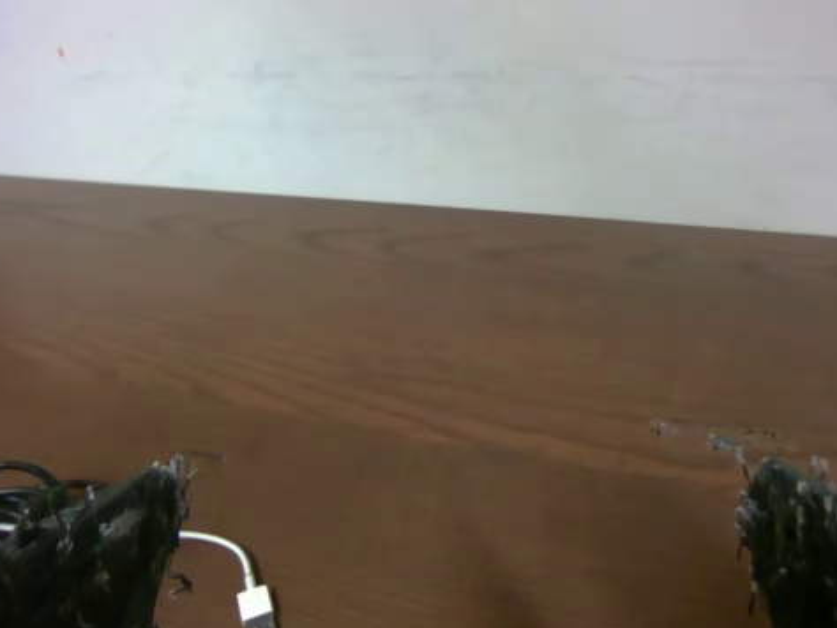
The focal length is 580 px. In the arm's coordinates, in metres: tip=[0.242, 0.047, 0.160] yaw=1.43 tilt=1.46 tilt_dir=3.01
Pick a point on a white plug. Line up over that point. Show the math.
White plug: at (255, 605)
Spot straight below the gripper: below the picture
Gap right in the picture ≈ -0.097 m
Gap up in the picture ≈ 0.088 m
Picture right, in the arm's axes = (cos(yaw), sin(yaw)) = (cos(1.43), sin(1.43)) = (0.140, 0.990)
Picture up, in the arm's axes = (-sin(yaw), cos(yaw)) = (-0.990, 0.140)
Move = gap right · picture right + gap up · picture up = -0.097 · (0.140, 0.990) + 0.088 · (-0.990, 0.140) = (-0.101, -0.084) m
Target = tip + move = (0.242, 0.047) + (-0.101, -0.084) = (0.141, -0.037) m
Distance to move = √((-0.101)² + (-0.084)²) = 0.131 m
Lined up to begin with (within 0.02 m)? 0.131 ≥ 0.02, so no
